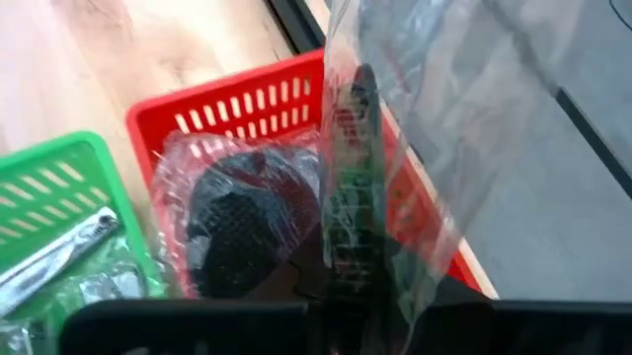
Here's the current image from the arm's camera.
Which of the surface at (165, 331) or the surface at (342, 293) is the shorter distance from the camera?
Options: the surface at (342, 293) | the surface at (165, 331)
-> the surface at (165, 331)
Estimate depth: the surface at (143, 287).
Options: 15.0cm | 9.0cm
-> 15.0cm
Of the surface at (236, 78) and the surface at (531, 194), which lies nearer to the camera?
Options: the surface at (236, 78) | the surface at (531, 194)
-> the surface at (236, 78)
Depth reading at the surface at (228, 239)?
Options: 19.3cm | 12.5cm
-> 12.5cm
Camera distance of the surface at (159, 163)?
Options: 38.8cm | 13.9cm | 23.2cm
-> 13.9cm
